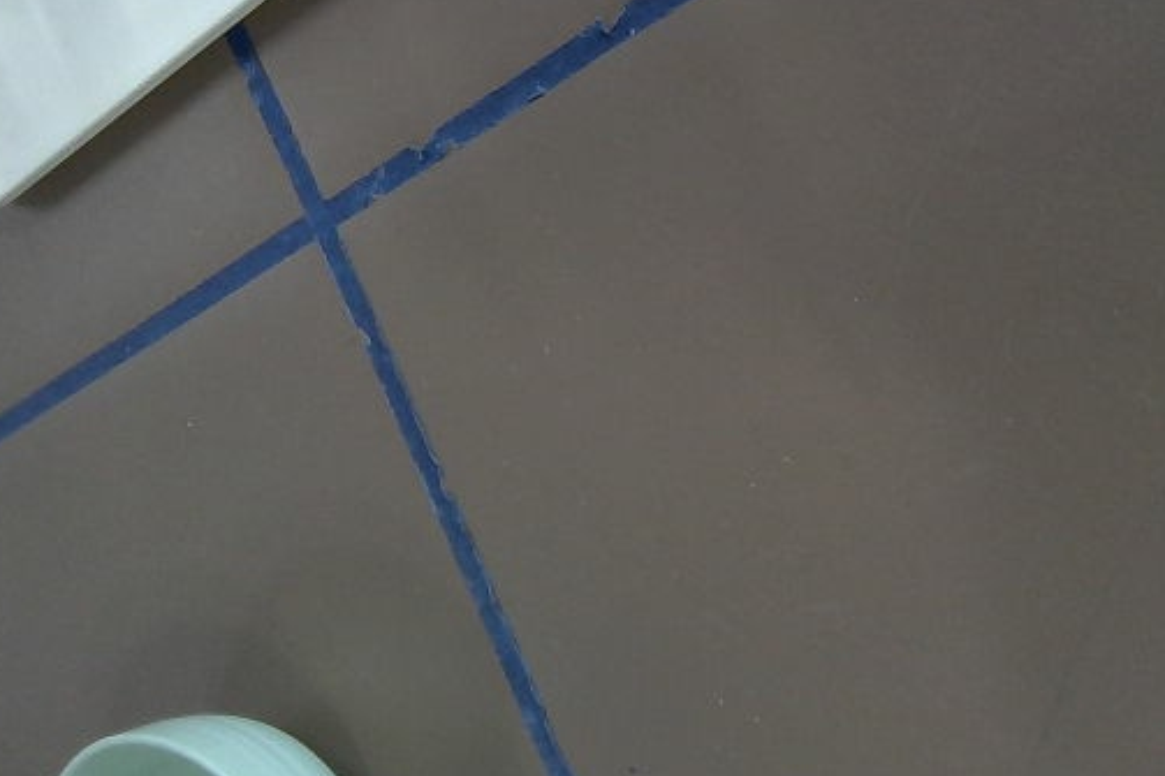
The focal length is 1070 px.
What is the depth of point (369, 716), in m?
0.393
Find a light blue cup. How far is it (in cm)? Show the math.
Pixel: (188, 756)
Edges: (75, 758), (318, 758)
Apparent size = 318 - 75 = 243 px
True size ≈ 8.4 cm
Distance from the camera = focal length * true size / apparent size = 1070 * 8.4 / 243 = 37.0 cm
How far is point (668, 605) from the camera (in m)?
0.339
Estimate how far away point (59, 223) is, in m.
0.437
